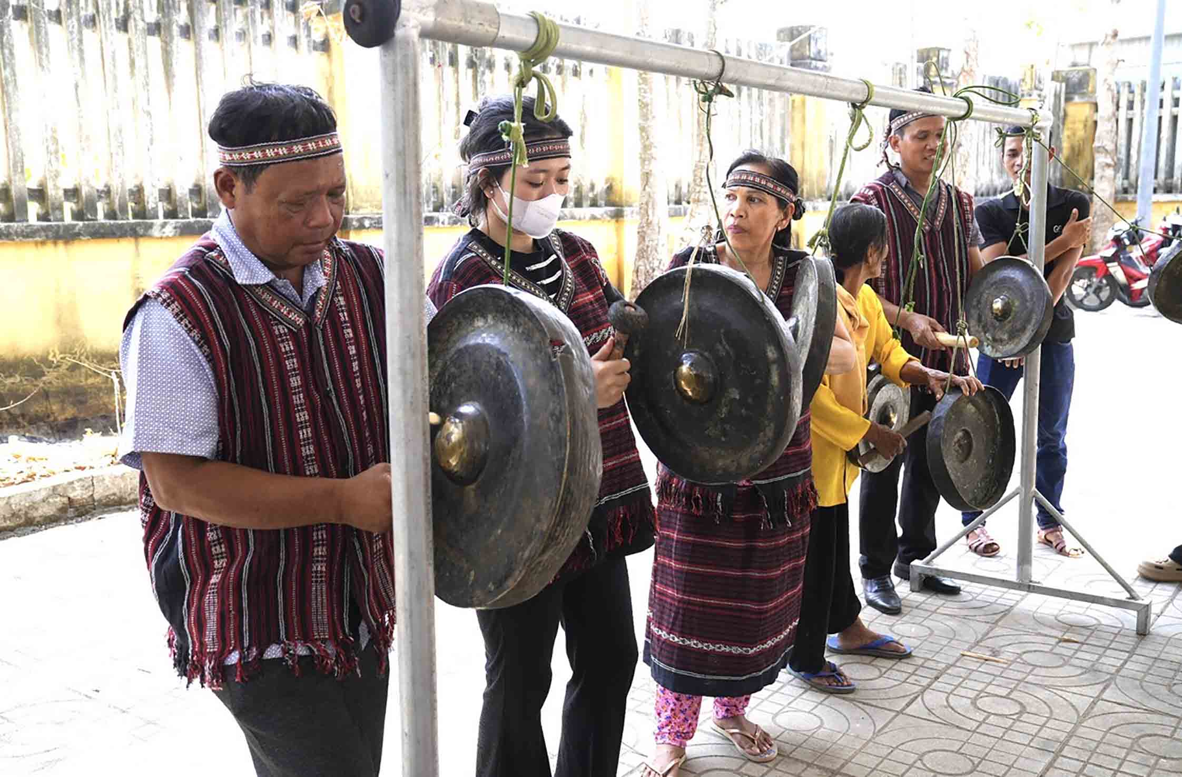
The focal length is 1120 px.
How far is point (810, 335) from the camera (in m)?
2.516
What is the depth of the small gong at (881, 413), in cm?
374.2
